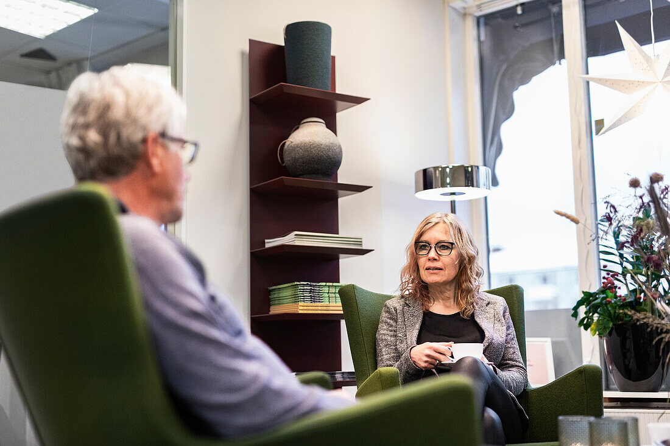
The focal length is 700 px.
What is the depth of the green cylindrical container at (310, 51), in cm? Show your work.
Endpoints: (308, 20), (308, 87)
Physical span: about 34.8 cm
Span in pixels = 87 - 20 = 67 px
Depth = focal length * physical span / span in pixels = 700 * 34.8 / 67 = 363.6 cm
